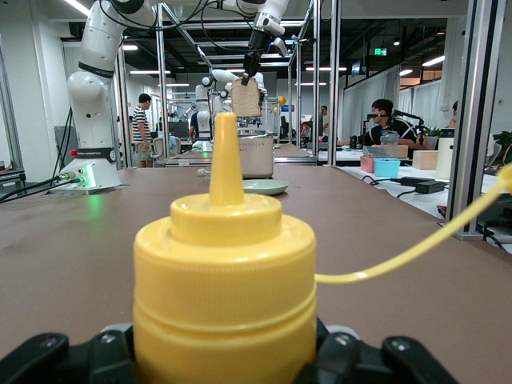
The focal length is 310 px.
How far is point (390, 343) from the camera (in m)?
0.101
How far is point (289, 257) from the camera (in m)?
0.083
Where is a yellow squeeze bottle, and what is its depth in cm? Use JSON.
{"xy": [225, 307], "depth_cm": 7.8}
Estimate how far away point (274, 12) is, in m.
1.013
